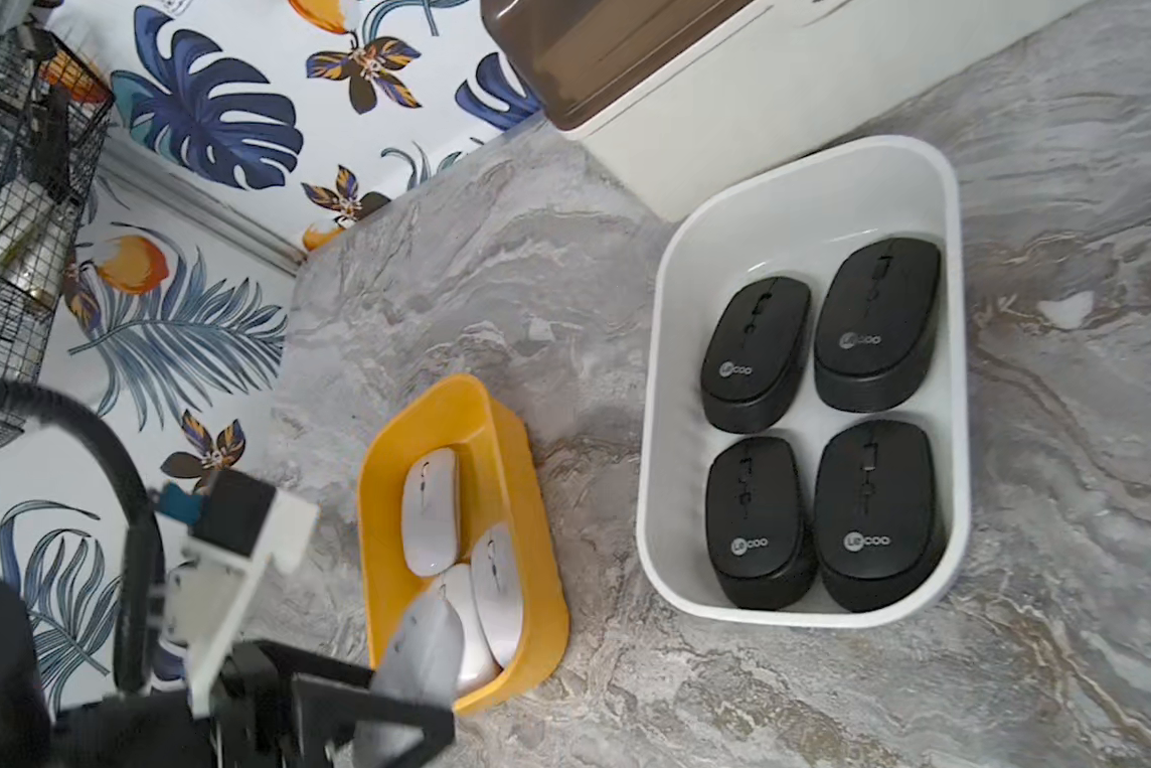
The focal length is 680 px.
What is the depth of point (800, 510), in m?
0.377
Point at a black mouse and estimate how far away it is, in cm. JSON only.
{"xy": [884, 296], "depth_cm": 37.2}
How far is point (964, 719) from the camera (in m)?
0.325
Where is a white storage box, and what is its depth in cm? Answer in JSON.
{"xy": [784, 224], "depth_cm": 42.1}
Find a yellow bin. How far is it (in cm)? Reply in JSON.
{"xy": [455, 417], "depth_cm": 59.5}
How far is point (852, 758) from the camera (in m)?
0.352
